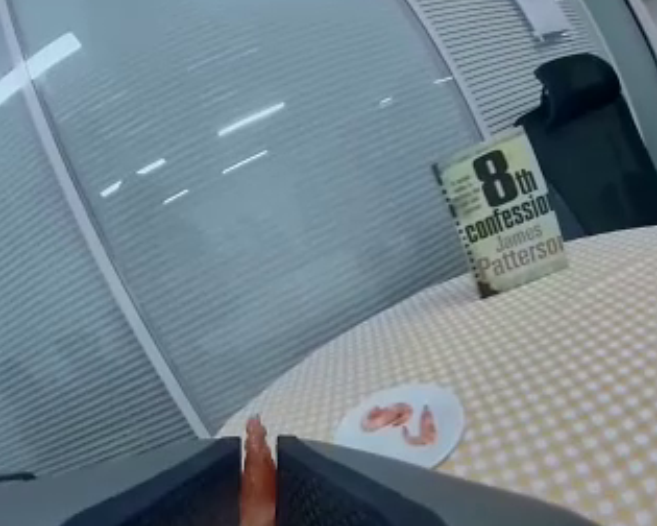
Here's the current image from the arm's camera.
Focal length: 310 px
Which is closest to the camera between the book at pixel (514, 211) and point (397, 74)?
book at pixel (514, 211)
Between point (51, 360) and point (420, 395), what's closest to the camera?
point (420, 395)
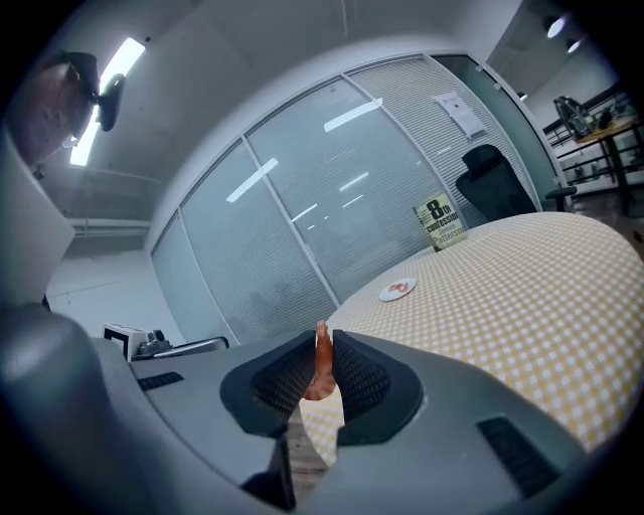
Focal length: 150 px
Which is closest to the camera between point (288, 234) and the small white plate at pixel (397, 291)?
small white plate at pixel (397, 291)
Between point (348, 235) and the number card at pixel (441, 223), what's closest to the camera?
number card at pixel (441, 223)
